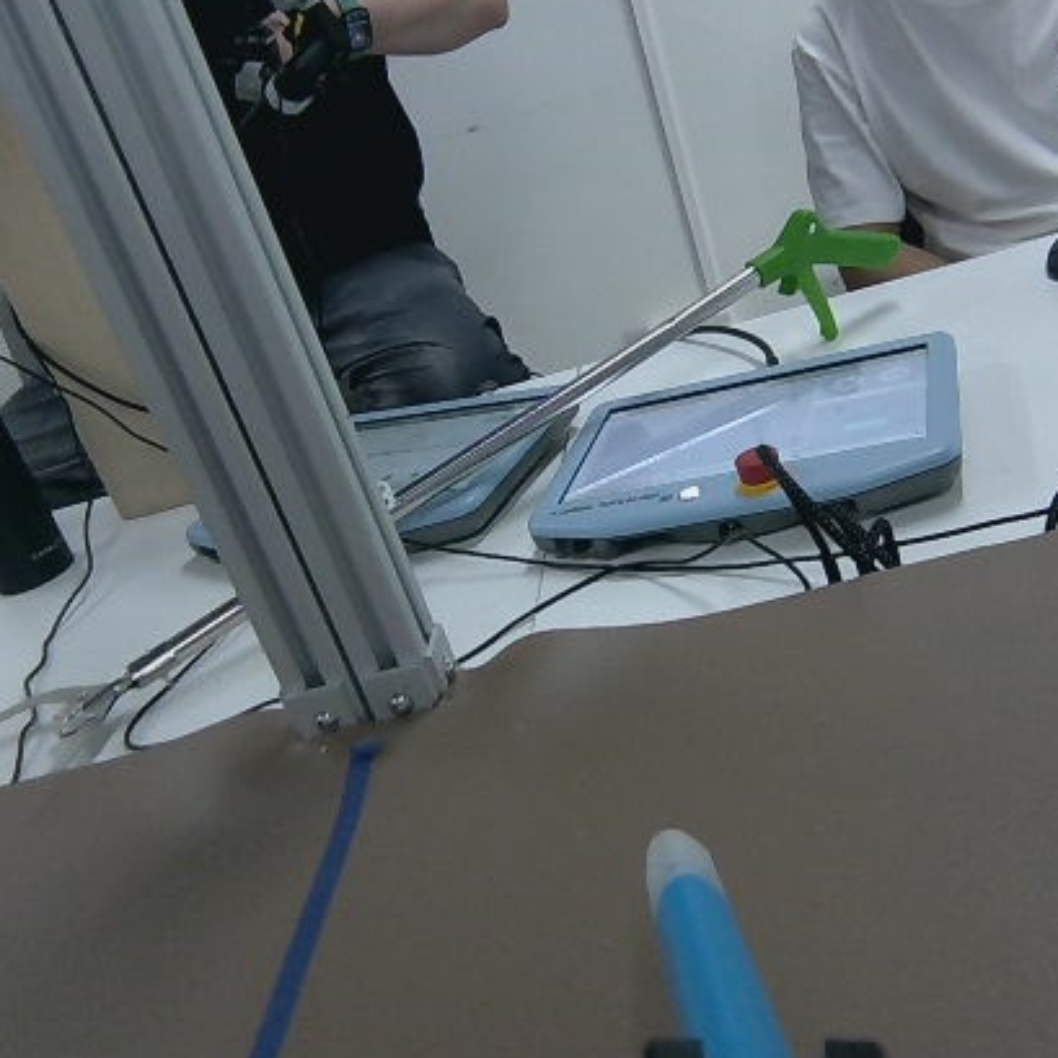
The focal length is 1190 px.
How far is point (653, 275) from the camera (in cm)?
241.5
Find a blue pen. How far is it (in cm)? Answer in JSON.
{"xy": [725, 1007], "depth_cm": 21.6}
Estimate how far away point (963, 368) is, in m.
0.938
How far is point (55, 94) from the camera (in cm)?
40.4
